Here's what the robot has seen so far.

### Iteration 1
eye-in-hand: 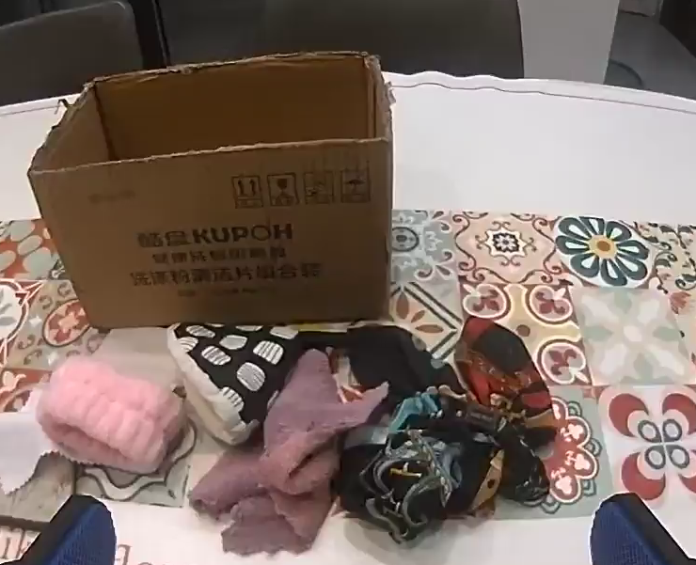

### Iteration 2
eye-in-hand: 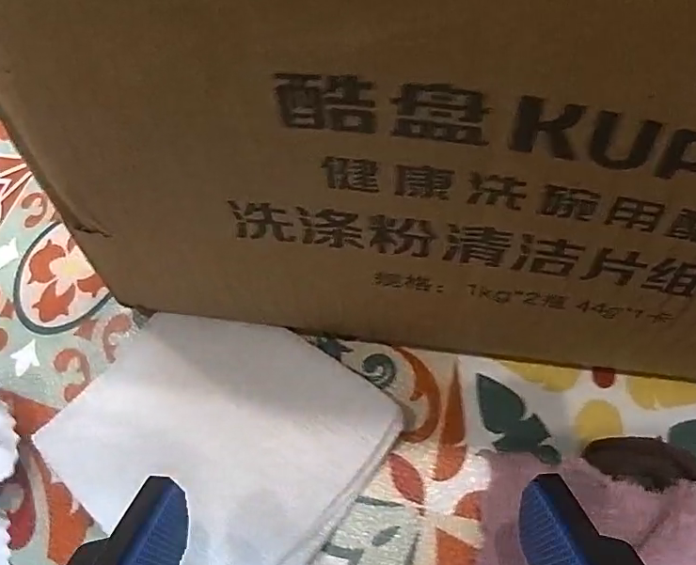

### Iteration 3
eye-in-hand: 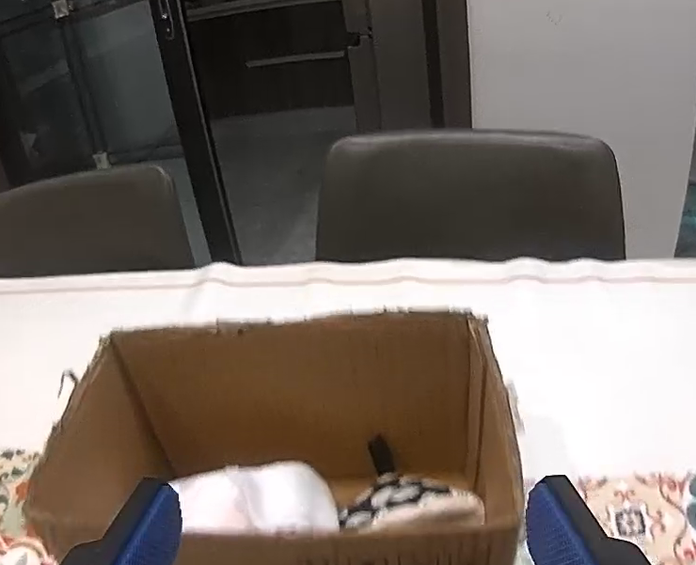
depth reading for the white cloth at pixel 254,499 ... 306 millimetres
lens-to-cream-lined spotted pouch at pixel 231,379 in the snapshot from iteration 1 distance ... 330 millimetres
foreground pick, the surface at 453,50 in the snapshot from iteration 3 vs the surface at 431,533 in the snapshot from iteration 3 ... the surface at 431,533 in the snapshot from iteration 3
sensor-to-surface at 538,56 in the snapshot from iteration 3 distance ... 1253 millimetres
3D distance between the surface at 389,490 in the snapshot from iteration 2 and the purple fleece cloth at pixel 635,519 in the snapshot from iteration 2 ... 66 millimetres
